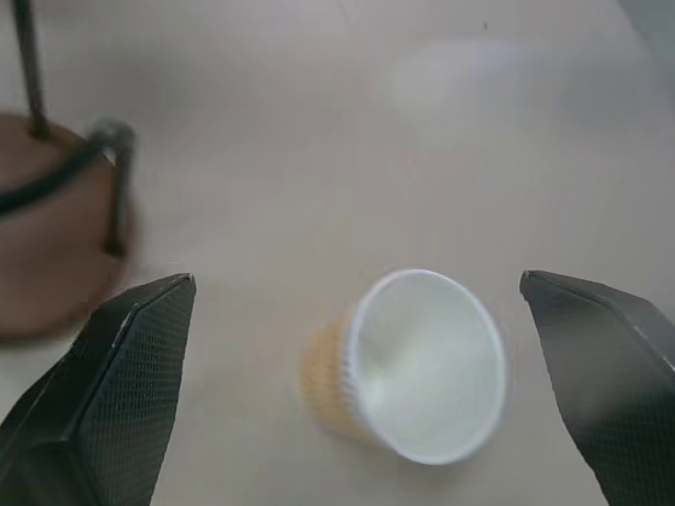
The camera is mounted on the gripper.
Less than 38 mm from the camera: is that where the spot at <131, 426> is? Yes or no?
No.

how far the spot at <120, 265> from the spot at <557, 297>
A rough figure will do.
About 192 mm.

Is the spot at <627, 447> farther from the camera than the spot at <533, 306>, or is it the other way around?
The spot at <533, 306>.

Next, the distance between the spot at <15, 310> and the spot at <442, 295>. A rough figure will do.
About 185 mm.

